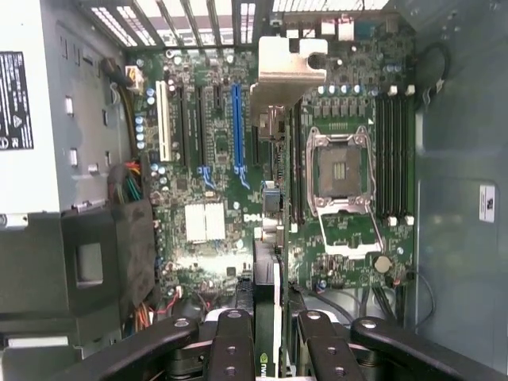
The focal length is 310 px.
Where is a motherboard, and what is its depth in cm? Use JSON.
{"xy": [350, 126], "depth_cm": 36.0}
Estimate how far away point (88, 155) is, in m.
0.259
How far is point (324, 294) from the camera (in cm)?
38.0
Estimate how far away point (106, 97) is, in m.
0.299
